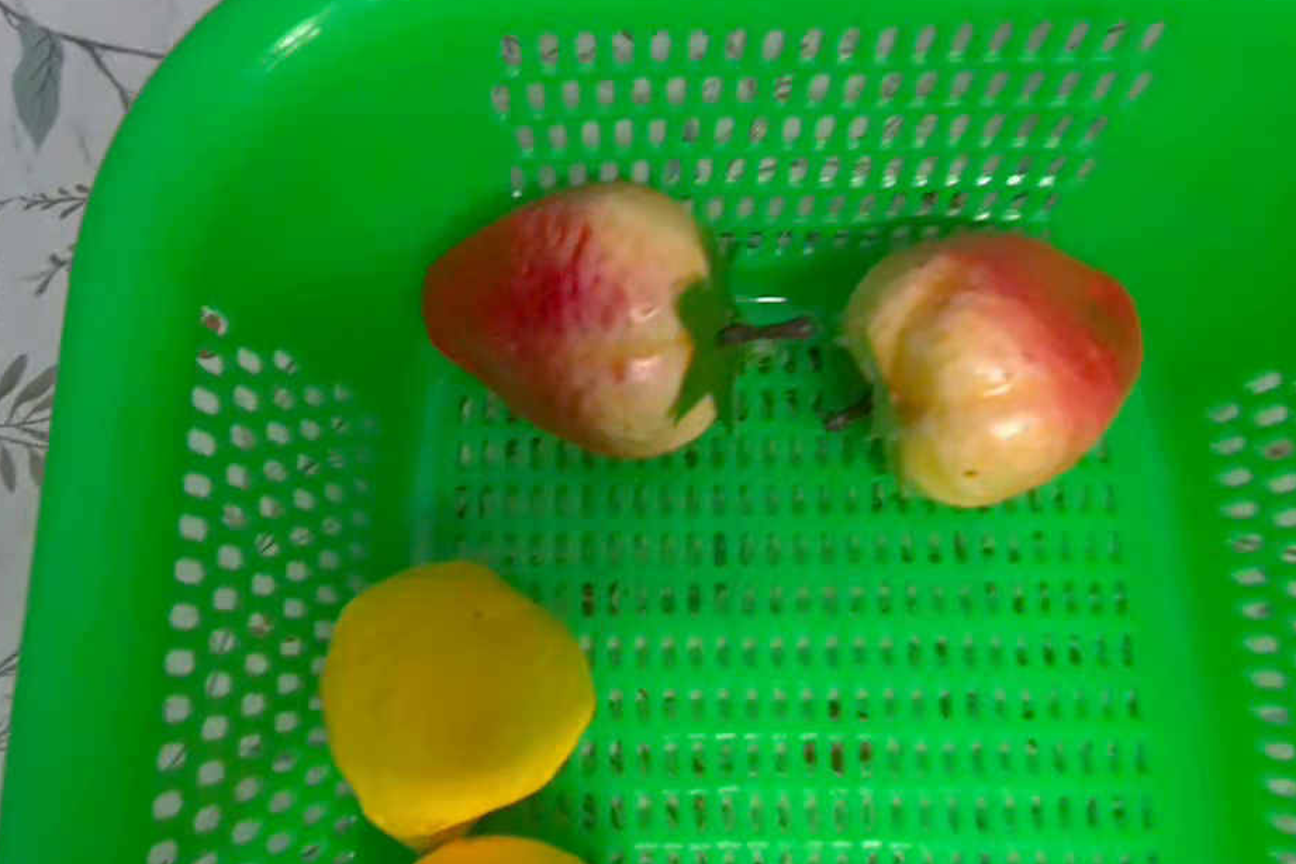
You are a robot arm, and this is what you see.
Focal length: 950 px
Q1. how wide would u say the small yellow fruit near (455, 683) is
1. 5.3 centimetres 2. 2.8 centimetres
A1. 1

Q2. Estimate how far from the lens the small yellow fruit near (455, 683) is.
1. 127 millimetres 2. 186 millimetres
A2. 2

